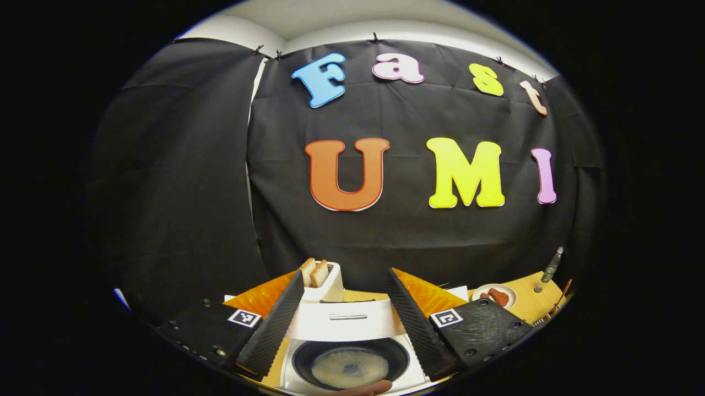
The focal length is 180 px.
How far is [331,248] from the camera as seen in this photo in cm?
65.0

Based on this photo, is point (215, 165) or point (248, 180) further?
point (248, 180)

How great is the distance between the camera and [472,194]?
0.555 metres

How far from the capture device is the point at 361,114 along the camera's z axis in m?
0.604

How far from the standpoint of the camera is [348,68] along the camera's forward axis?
0.566 m

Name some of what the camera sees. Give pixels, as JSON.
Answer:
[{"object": "cooker", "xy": [347, 351]}]

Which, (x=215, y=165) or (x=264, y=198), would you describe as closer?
(x=215, y=165)

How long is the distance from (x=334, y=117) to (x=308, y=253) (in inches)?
24.49

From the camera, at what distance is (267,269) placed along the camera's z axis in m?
0.689

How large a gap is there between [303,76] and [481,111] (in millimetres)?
810

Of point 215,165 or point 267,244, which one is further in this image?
point 267,244

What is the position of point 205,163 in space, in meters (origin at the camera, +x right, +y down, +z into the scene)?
(-0.527, -0.151, 0.452)

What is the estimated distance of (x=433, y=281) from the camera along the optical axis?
602 millimetres

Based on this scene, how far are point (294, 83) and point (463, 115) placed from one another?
0.756 m

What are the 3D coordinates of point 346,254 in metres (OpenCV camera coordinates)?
(-0.020, 0.236, 0.647)

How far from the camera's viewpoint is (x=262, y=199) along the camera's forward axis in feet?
2.143

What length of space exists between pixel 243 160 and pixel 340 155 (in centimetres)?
39.7

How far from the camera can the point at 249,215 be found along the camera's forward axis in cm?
62.7
